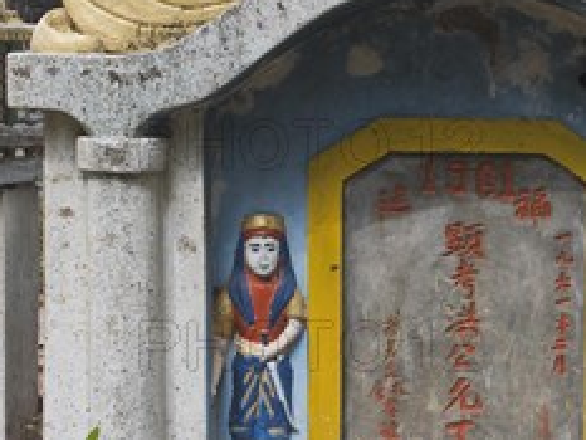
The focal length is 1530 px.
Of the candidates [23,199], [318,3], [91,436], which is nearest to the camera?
[91,436]

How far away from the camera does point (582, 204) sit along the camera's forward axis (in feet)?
14.8

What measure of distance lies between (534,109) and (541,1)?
13.2 inches

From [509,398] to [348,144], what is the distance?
36.0 inches

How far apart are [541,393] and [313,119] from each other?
3.55 ft

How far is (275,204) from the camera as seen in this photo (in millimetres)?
4550

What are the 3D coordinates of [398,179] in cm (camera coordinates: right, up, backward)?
(32, 12, -457)

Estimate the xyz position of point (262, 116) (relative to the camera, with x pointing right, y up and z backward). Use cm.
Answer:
(-9, 31, -456)

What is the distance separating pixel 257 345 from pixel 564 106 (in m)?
1.16

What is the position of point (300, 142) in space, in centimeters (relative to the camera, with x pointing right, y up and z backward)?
(2, 23, -455)

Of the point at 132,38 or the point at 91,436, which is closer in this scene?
the point at 91,436

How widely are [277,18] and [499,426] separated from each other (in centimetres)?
142

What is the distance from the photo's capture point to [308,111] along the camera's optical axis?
14.9ft

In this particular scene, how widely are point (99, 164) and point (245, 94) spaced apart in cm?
52

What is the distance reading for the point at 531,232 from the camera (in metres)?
4.54

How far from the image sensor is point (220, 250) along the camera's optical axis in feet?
15.0

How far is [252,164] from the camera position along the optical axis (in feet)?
14.9

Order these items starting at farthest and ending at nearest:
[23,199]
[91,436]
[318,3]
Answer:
[23,199] > [318,3] > [91,436]

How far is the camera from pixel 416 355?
462cm

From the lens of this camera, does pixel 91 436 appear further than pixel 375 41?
No

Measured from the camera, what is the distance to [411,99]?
454 centimetres

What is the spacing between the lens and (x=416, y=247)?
15.0ft

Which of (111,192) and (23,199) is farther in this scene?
(23,199)
